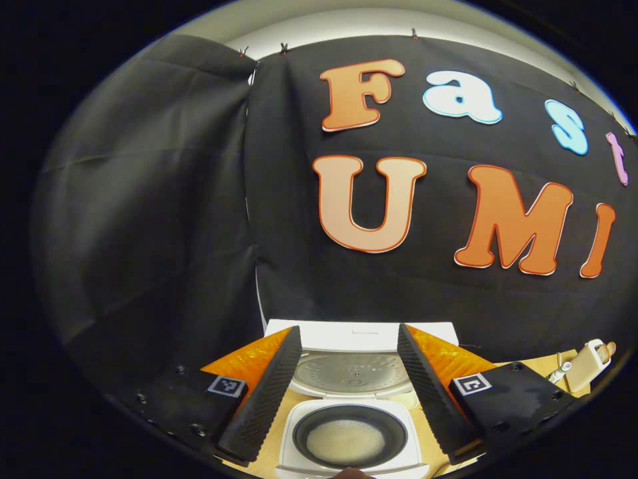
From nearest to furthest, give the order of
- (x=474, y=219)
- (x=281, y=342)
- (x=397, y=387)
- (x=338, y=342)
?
(x=281, y=342), (x=338, y=342), (x=397, y=387), (x=474, y=219)

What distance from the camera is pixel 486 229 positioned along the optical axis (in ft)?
1.332

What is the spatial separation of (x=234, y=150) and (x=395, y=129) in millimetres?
557

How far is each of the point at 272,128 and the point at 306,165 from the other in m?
0.231

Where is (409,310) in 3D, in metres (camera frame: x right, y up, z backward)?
(0.272, -0.248, -0.574)

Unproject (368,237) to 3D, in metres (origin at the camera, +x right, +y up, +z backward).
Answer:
(0.143, 0.006, -0.604)

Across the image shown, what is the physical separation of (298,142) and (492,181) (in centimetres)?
61.6

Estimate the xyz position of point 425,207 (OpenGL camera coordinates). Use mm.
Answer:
(271, 96, -491)

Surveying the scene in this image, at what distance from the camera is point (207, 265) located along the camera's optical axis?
62.9 cm

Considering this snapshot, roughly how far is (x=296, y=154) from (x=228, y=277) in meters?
0.552

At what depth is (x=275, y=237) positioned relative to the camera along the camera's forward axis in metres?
0.799

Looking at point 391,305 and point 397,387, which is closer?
point 397,387

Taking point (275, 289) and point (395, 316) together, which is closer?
point (395, 316)

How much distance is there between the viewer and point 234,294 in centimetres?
74.8

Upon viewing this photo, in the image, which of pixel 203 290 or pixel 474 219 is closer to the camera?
pixel 474 219

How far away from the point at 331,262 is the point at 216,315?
469 millimetres

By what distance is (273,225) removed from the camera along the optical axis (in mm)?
785

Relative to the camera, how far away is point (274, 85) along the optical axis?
641 mm

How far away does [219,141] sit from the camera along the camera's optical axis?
605mm

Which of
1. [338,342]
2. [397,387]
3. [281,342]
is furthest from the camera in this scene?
[397,387]

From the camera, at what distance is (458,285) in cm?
47.4

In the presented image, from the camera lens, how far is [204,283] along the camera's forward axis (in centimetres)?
61.6

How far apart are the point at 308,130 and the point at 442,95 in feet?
1.461
